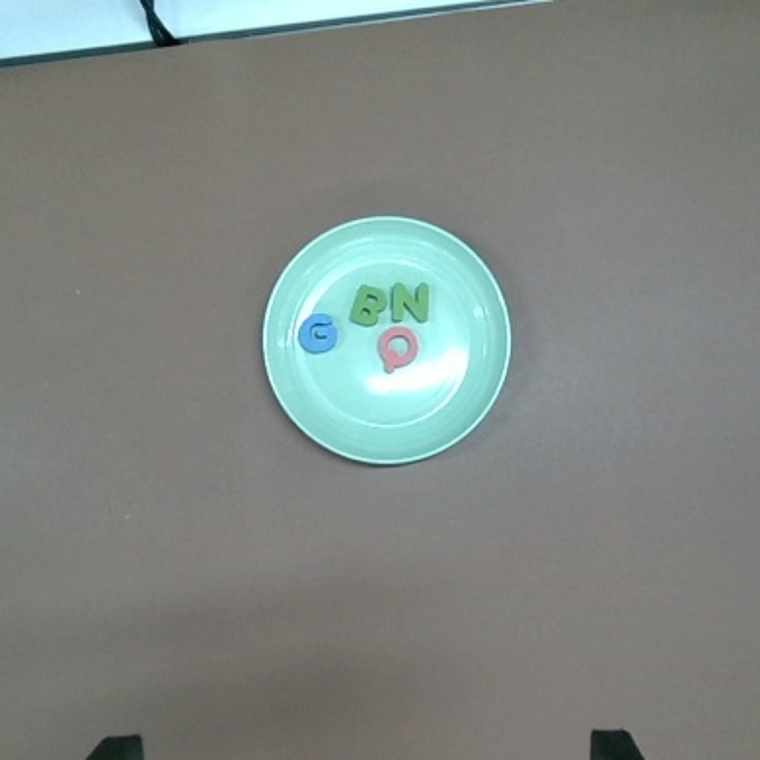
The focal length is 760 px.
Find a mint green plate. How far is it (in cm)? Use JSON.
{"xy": [384, 340], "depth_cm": 62.2}
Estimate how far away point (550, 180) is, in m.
0.631
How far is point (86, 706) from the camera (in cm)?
62.3
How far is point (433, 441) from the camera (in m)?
0.610
